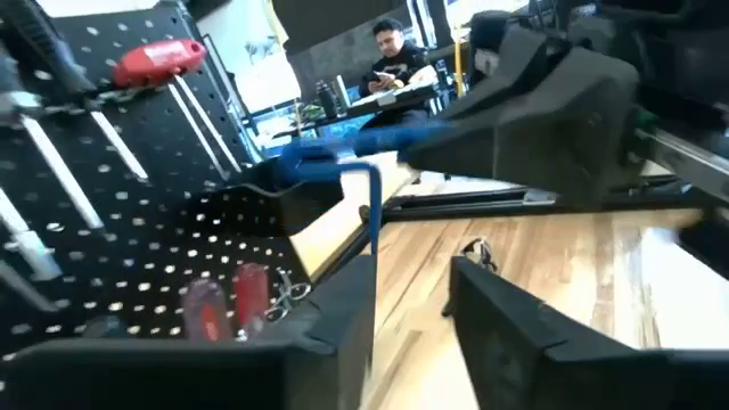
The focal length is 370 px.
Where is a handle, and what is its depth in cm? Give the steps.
Position in the image: (26, 21)
Opposite edges: (34, 56), (61, 34)
Size in the image = sqrt((61 - 34)^2 + (56 - 34)^2) = 35 px
Real size: about 2.4 cm
Depth = focal length * real size / size in the image = 370 * 2.4 / 35 = 25.4 cm
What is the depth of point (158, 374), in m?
0.035
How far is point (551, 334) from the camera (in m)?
0.061
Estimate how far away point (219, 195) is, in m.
0.350
